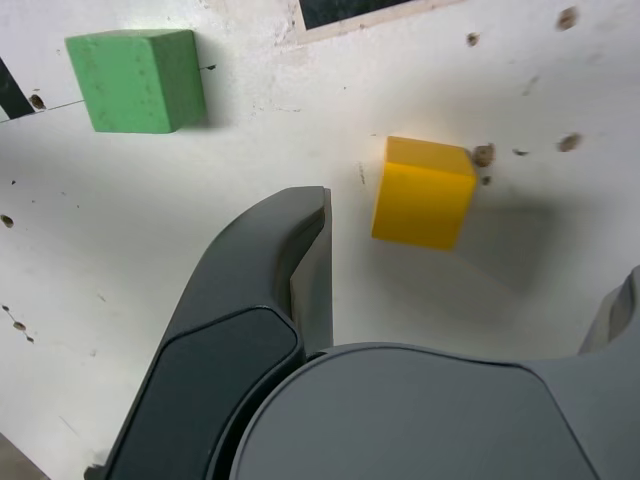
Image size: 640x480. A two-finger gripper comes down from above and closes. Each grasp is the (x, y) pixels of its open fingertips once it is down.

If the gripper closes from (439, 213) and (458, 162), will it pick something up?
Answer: No

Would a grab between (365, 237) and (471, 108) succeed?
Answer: Yes

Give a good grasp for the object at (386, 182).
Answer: [[356, 175], [478, 191]]

